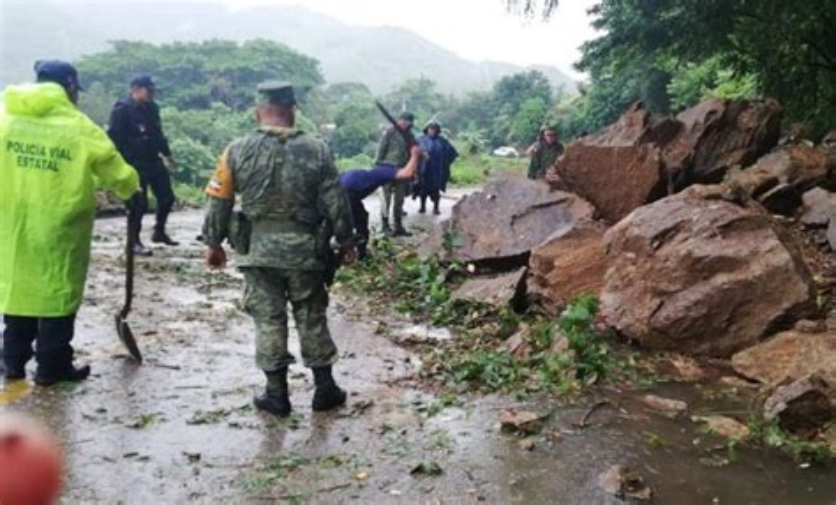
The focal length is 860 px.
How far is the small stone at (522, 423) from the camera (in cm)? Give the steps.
Endpoints: (499, 416), (544, 420)
Real size: about 24.6 cm
Size in pixels = sqrt((544 - 499)^2 + (420 - 416)^2) = 45 px
Depth = focal length * real size / size in pixels = 860 * 24.6 / 45 = 470.1 cm
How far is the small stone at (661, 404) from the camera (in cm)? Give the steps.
Endpoints: (640, 399), (687, 409)
Real size: about 28.0 cm
Size in pixels = sqrt((687 - 640)^2 + (409 - 399)^2) = 48 px
Depth = focal length * real size / size in pixels = 860 * 28.0 / 48 = 501.7 cm
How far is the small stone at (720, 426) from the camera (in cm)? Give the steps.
Endpoints: (693, 415), (747, 437)
Real size: about 31.8 cm
Size in pixels = sqrt((747 - 693)^2 + (437 - 415)^2) = 58 px
Depth = focal length * real size / size in pixels = 860 * 31.8 / 58 = 471.5 cm
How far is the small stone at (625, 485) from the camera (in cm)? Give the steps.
Endpoints: (602, 472), (651, 498)
Real size: about 25.6 cm
Size in pixels = sqrt((651 - 602)^2 + (498 - 472)^2) = 55 px
Depth = focal length * real size / size in pixels = 860 * 25.6 / 55 = 400.3 cm
